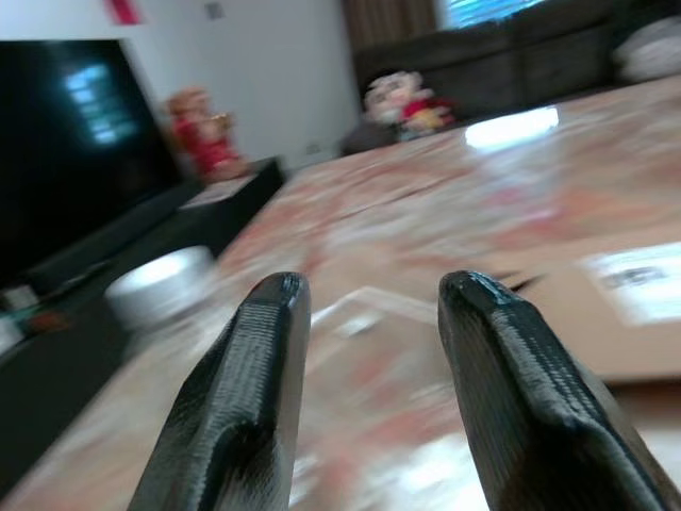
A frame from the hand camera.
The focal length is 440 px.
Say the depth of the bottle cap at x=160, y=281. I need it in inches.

approx. 6.6 inches

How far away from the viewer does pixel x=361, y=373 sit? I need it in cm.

approx. 29.5 centimetres

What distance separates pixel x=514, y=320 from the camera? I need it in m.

approx. 0.070 metres

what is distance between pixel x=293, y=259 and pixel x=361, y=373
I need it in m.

approx. 0.247 metres

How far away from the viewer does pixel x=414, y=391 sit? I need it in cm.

approx. 26.5 centimetres

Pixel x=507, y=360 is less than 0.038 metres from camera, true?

no

